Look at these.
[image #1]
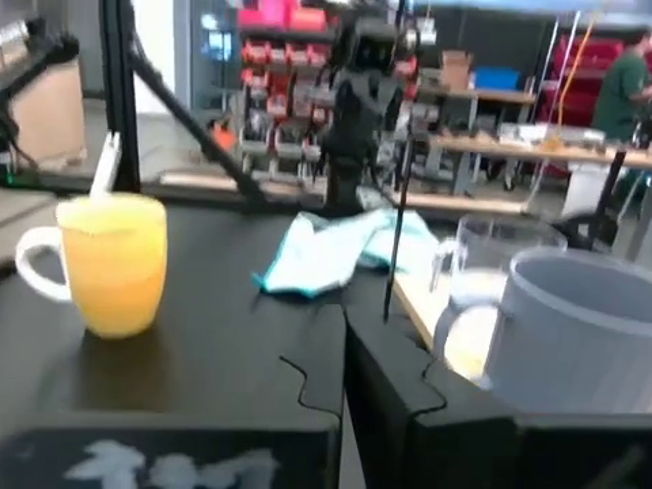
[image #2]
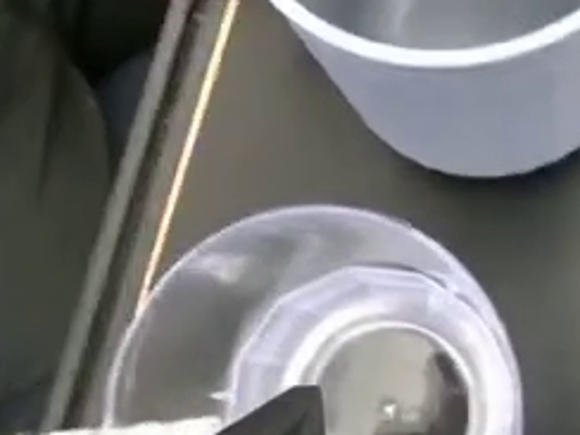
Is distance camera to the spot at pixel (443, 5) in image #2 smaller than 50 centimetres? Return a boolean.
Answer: True
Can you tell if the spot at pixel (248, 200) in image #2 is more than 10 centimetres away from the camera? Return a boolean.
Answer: True
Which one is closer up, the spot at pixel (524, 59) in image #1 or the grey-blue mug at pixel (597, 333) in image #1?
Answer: The grey-blue mug at pixel (597, 333) in image #1
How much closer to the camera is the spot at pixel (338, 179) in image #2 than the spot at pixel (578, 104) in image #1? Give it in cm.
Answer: 340 centimetres
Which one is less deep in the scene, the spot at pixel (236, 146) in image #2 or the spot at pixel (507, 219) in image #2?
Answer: The spot at pixel (507, 219) in image #2
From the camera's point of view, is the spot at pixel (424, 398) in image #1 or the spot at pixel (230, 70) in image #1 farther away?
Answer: The spot at pixel (230, 70) in image #1
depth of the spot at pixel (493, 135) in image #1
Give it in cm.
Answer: 233 centimetres
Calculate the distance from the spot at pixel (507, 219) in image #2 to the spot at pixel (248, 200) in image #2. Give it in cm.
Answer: 8 centimetres
